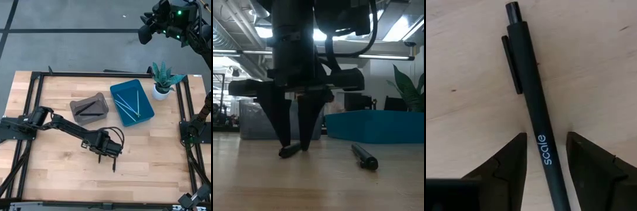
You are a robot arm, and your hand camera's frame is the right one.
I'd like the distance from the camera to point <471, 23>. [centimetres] 9.0
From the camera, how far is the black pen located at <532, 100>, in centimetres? 9.6
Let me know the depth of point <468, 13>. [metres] 0.089
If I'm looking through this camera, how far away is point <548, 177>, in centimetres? 10.6
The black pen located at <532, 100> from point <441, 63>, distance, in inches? 2.0
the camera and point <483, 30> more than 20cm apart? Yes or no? No
